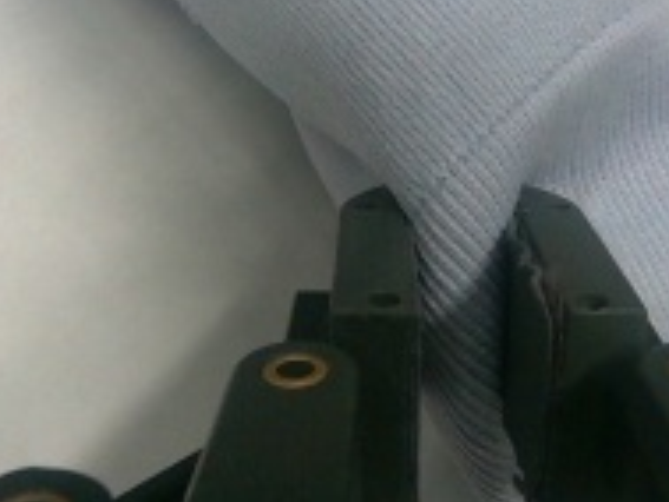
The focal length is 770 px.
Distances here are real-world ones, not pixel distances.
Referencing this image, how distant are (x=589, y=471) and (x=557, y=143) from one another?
46mm

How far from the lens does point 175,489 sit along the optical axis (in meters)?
0.073

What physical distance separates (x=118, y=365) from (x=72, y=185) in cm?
4.0

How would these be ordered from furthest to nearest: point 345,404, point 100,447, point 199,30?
point 199,30
point 100,447
point 345,404

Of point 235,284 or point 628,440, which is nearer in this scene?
point 628,440

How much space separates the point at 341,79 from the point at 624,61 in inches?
1.60

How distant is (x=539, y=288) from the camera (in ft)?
0.275

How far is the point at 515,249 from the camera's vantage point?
0.314 feet

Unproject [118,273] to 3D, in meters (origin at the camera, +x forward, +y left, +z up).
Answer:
(0.152, 0.041, -0.004)

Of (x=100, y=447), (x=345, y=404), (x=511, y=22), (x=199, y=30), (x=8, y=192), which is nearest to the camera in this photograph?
(x=345, y=404)

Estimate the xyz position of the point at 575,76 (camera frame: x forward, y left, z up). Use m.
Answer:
(0.102, -0.033, 0.024)

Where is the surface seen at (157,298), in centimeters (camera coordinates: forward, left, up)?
(15.0, 3.3, -0.9)

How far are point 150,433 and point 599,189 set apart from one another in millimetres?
87

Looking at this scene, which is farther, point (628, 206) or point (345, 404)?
point (628, 206)

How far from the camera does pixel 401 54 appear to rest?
0.327 ft

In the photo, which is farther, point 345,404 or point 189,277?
point 189,277

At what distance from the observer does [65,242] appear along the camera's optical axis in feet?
0.503

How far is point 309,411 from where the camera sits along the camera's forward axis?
67mm

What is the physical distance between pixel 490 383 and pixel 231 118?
3.71 inches

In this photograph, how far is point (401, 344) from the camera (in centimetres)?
7.8

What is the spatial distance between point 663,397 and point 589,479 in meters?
0.018

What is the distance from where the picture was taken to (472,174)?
0.322 feet

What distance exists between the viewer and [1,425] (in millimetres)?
137
